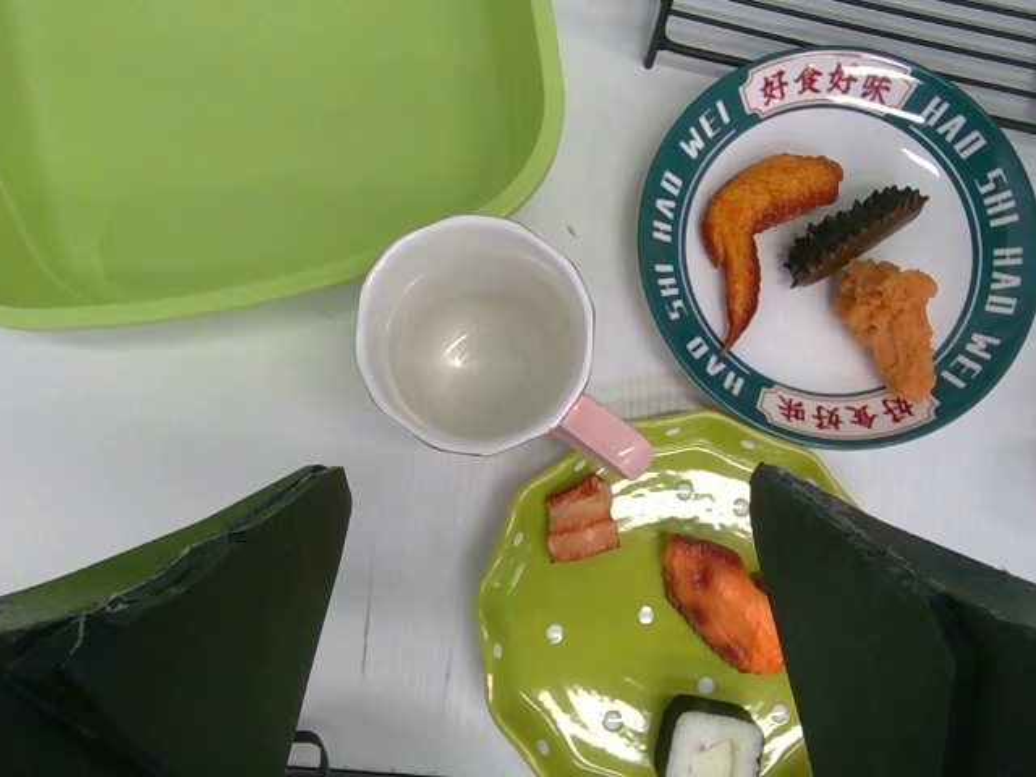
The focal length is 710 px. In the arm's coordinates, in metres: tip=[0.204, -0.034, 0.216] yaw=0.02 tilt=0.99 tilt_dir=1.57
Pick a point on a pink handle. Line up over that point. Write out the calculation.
Pink handle: at (593, 429)
Going straight down, the gripper lands at: (538, 479)
Gap right in the image ≈ 0.018 m
Gap up in the image ≈ 0.019 m
Image right, in the arm's axes = (cos(yaw), sin(yaw)) = (cos(0.02), sin(0.02)) = (1.000, 0.020)
Image up, in the arm's axes = (-sin(yaw), cos(yaw)) = (-0.020, 1.000)
Move = gap right × image right + gap up × image up = 0.018 × (1.000, 0.020) + 0.019 × (-0.020, 1.000) = (0.018, 0.019) m
New position = tip + move = (0.204, -0.034) + (0.018, 0.019) = (0.222, -0.015) m
Distance to move = √(0.018² + 0.019²) = 0.026 m
Lined up to begin with (within 0.02 m)? 0.026 ≥ 0.02, so no
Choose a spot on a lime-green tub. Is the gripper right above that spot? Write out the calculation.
Lime-green tub: at (156, 161)
Going straight down, the gripper lands at: (538, 479)
Gap right in the image ≈ -0.200 m
Gap up in the image ≈ 0.164 m
Image right, in the arm's axes = (cos(yaw), sin(yaw)) = (cos(0.02), sin(0.02)) = (1.000, 0.020)
Image up, in the arm's axes = (-sin(yaw), cos(yaw)) = (-0.020, 1.000)
Move = gap right × image right + gap up × image up = -0.200 × (1.000, 0.020) + 0.164 × (-0.020, 1.000) = (-0.203, 0.160) m
New position = tip + move = (0.204, -0.034) + (-0.203, 0.160) = (0.001, 0.126) m
Distance to move = √((-0.203)² + 0.160²) = 0.258 m
Lined up (within 0.02 m)? 0.258 ≥ 0.02, so no
